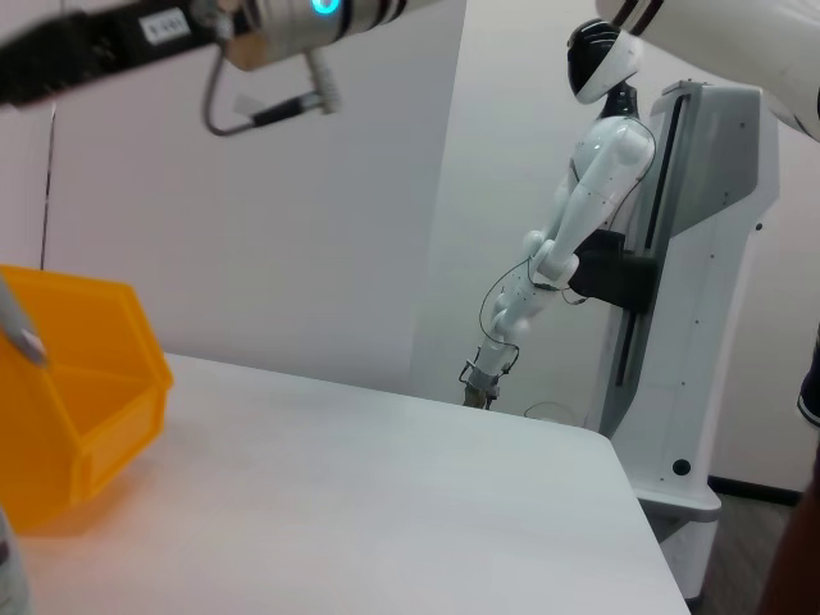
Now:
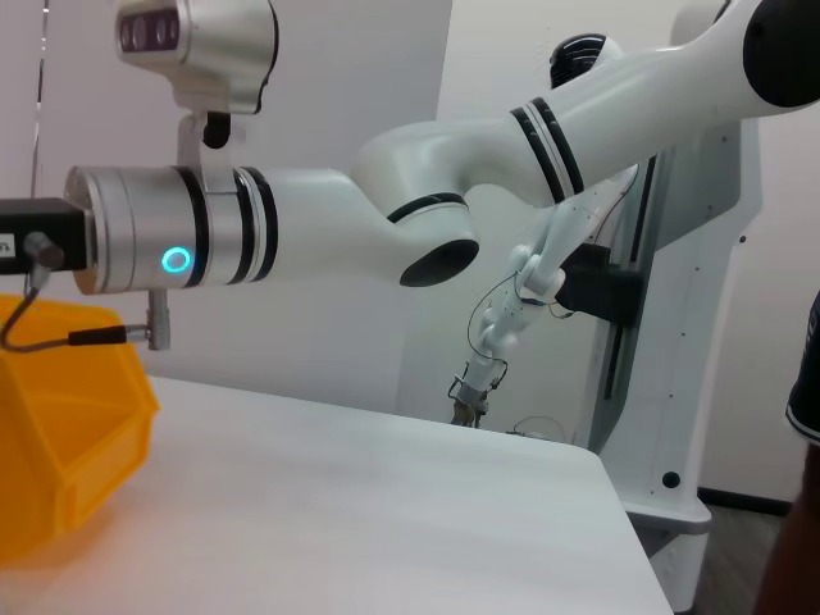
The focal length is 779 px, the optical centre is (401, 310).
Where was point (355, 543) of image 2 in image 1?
[367, 519]
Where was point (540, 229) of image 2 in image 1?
[554, 215]
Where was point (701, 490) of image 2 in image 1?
[711, 478]
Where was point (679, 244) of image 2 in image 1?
[695, 230]
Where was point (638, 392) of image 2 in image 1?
[650, 379]
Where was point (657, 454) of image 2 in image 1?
[668, 441]
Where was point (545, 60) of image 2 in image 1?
[562, 44]
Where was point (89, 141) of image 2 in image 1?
[105, 117]
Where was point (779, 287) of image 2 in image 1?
[795, 276]
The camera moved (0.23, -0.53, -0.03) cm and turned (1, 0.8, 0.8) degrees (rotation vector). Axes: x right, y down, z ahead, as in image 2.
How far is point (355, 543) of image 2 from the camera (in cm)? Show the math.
Same point in image 1: (367, 519)
Lens distortion: small
Corrected for the turn = (367, 519) rotated by (-1, -0.8, -0.8) degrees = (359, 534)
Disparity in y = 534 − 543 = -9 px, too small to triangulate
Estimated depth ≈ 48.9 cm
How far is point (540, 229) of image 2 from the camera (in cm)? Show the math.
Same point in image 1: (554, 215)
Lens distortion: small
Corrected for the turn = (554, 215) rotated by (-1, -0.8, -0.8) degrees = (541, 227)
Disparity in y = 227 − 229 = -2 px, too small to triangulate
Estimated depth ≈ 198.6 cm
